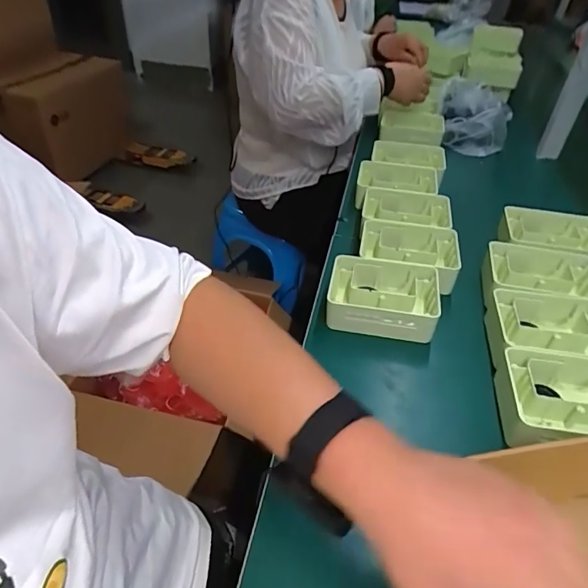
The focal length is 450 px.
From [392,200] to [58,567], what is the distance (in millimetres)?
673

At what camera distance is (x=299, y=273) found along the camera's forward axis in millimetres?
1363

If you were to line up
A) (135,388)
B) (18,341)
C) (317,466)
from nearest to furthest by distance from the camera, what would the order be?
(18,341) → (317,466) → (135,388)

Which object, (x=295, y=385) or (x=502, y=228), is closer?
(x=295, y=385)

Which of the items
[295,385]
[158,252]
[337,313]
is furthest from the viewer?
[337,313]

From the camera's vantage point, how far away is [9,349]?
26.3 centimetres

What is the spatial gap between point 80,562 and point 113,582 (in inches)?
2.32

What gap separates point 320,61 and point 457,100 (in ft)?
1.26

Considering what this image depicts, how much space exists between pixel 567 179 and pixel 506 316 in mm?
661

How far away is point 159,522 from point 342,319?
313 mm

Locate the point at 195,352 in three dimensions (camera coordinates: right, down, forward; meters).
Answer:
(-0.084, 0.050, 0.381)

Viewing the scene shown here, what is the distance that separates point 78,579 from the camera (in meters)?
0.33

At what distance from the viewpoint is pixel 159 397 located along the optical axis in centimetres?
102.4

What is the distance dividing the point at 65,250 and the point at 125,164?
2528mm

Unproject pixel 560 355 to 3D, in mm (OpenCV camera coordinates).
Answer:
(301, 70, 504)

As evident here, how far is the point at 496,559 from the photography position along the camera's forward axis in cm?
24.7

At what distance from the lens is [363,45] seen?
1.21 meters

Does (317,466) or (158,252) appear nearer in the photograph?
(317,466)

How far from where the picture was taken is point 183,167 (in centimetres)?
243.3

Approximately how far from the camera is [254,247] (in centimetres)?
136.5

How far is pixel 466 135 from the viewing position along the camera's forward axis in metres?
1.01

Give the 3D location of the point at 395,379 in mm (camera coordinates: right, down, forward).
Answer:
(123, 103, 539)

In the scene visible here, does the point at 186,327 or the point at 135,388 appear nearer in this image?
the point at 186,327
